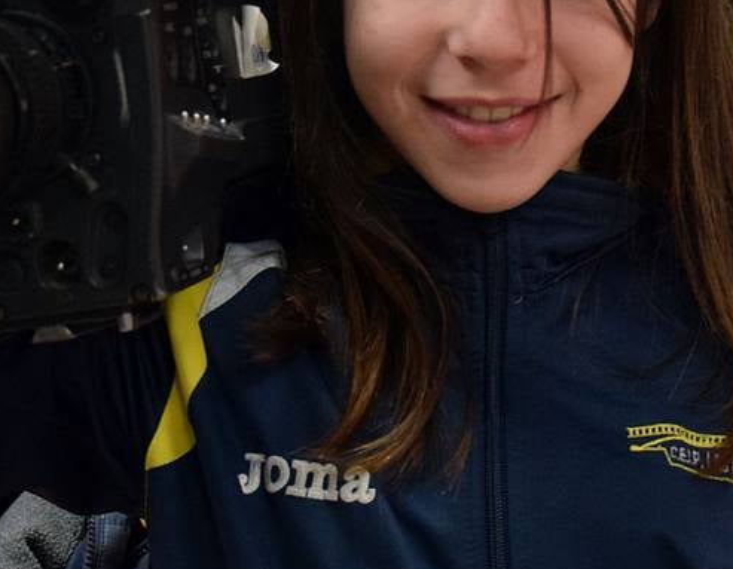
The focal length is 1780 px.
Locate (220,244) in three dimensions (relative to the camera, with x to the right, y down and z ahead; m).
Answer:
(-0.07, -0.02, 0.84)

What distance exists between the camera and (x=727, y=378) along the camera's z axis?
93cm

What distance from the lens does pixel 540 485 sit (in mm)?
894

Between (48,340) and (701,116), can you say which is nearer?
(48,340)

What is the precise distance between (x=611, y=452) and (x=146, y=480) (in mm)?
236

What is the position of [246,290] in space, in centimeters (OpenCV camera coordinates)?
(-6, 0, 92)

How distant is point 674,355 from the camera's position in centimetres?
94

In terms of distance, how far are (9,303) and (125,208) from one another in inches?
2.5

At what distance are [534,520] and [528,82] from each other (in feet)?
0.71

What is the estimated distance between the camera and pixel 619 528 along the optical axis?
2.92ft

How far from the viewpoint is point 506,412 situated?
2.98ft

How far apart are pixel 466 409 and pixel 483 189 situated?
111 mm

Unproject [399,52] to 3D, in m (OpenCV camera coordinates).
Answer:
(0.02, -0.12, 0.88)

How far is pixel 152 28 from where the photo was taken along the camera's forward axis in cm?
74

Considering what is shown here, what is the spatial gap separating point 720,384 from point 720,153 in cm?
13

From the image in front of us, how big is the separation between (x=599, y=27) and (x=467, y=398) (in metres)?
0.20

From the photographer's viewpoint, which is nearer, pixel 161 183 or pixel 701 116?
pixel 161 183

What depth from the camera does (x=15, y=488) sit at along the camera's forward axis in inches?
37.3

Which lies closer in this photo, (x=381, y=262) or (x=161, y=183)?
(x=161, y=183)

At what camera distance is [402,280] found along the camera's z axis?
910mm

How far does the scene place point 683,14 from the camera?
97 cm
